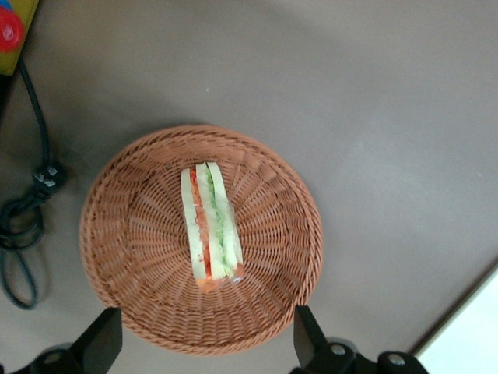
**Question:** Moving the basket seen at (x=132, y=242) the least distance sideways to touch a side border, which border, right or left, would it touch?
A: right
B: left
**Answer:** B

**Question:** With sorted(objs, key=lambda o: -o.x), would the basket seen at (x=132, y=242) appear after or before a detection at the image's centre column?
A: after
B: before
**Answer:** A

**Question:** If you need the longer item, which of the sandwich or the basket seen at (x=132, y=242) should you not choose?
A: the sandwich
B: the basket
**Answer:** A

